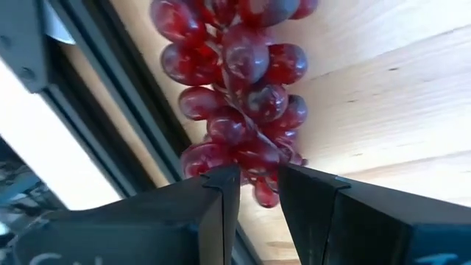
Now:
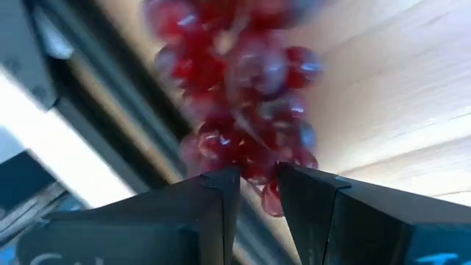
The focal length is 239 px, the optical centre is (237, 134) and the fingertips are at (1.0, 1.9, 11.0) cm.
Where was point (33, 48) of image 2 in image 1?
[34, 29]
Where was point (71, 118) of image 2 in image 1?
[60, 106]
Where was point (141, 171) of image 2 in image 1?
[130, 170]
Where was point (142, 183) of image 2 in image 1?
[130, 183]
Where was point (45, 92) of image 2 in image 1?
[37, 76]
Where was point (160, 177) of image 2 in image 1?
[149, 178]
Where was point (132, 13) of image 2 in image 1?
[141, 13]
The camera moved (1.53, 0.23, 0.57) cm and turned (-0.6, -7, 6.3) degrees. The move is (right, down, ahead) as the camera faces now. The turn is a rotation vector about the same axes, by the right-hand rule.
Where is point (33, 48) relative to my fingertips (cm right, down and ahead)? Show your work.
In image 1: (34, 29)
Lens distortion: small
Without the rotation = (34, 29) rotated by (0.6, 7, -6.3) degrees = (70, 55)
Parallax in x = 70 − 33 = 37 px
Pixels from centre = 70 − 237 = -167 px
Depth = (focal length × move right − pixels from centre × move ahead) ÷ parallax = (239 × 1.53 − (-167) × 0.57) ÷ 37 = (365.67 − (-95.19)) ÷ 37 = 460.86 ÷ 37 = 12.5 cm
Right of the camera ≈ -10.8 cm
Down from the camera ≈ -4.6 cm
Offset = (right, down, depth) − fingertips = (-10.8, -4.6, 12.5) − (1.0, 1.9, 11.0) = (-11.8, -6.5, 1.5) cm
If I closed now, would that point be between the fingertips? no
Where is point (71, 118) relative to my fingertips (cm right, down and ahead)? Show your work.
In image 1: (60, 106)
Lens distortion: small
Without the rotation = (60, 106) rotated by (0.6, 7, -6.3) degrees = (100, 122)
Parallax in x = 100 − 71 = 29 px
Pixels from centre = 100 − 237 = -137 px
Depth = (focal length × move right − pixels from centre × move ahead) ÷ parallax = (239 × 1.53 − (-137) × 0.57) ÷ 29 = (365.67 − (-78.09)) ÷ 29 = 443.76 ÷ 29 = 15.3 cm
Right of the camera = (x − centre x) × depth ÷ focal length = (71 − 237) × 15.3 ÷ 239 = -10.6 cm
Down from the camera = (y − centre y) × depth ÷ focal length = (118 − 134) × 15.3 ÷ 239 = -1.0 cm
Offset = (right, down, depth) − fingertips = (-10.6, -1.0, 15.3) − (1.0, 1.9, 11.0) = (-11.6, -2.9, 4.3) cm
If I closed now, would that point be between the fingertips? no
